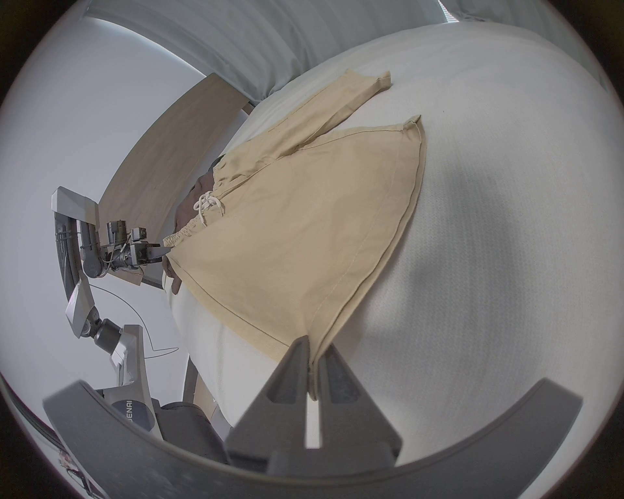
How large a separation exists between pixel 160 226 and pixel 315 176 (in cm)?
98.1

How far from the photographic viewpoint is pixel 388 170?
0.130m

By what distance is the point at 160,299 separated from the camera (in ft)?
2.394

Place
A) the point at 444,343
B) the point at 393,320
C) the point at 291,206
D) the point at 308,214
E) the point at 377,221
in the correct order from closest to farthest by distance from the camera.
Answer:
the point at 444,343, the point at 393,320, the point at 377,221, the point at 308,214, the point at 291,206

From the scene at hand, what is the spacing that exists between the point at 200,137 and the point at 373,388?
132.5cm

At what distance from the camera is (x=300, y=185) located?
195mm

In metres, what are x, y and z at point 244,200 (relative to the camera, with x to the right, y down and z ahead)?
(-0.110, -0.081, 0.262)

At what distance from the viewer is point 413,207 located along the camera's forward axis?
10.8 cm

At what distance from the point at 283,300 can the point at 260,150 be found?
0.283 metres

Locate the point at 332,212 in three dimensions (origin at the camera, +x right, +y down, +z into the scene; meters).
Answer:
(0.020, -0.033, 0.149)

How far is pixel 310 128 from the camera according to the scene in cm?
23.1

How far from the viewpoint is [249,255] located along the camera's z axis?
191 millimetres

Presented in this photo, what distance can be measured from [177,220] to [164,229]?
43.8cm

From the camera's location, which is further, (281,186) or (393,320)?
(281,186)

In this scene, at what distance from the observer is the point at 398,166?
12.5cm

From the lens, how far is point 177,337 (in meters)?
0.825

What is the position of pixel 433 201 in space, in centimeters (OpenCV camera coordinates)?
(9.0, -3.5, 10.6)

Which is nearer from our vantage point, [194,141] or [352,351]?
[352,351]

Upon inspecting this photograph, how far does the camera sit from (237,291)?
0.171 m

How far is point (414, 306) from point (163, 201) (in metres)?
1.123

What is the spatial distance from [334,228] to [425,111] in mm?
174

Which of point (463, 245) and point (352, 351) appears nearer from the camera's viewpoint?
point (463, 245)

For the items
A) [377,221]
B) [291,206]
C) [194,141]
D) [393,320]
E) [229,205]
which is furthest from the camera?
[194,141]
